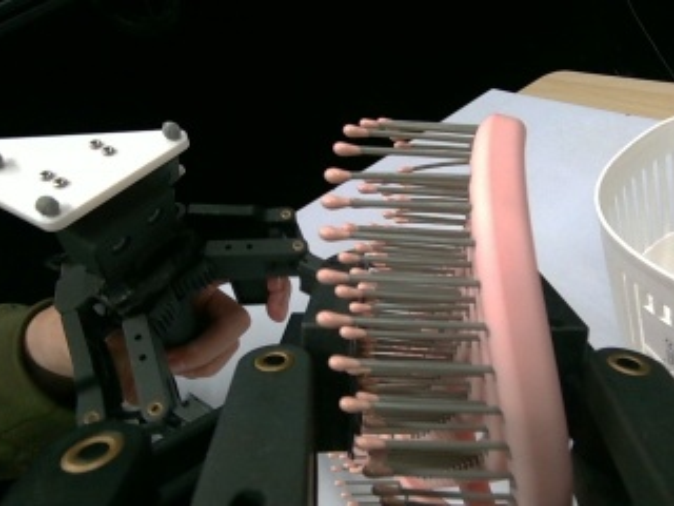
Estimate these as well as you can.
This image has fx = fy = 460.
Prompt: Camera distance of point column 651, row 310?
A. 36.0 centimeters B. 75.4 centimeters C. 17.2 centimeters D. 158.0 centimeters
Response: C

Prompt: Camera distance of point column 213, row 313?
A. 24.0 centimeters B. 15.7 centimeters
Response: A

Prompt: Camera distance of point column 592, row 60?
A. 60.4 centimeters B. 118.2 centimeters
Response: B

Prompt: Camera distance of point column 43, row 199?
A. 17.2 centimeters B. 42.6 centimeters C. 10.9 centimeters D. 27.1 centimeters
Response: A

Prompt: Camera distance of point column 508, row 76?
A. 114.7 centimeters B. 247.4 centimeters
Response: A

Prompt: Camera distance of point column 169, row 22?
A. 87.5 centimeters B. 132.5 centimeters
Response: A

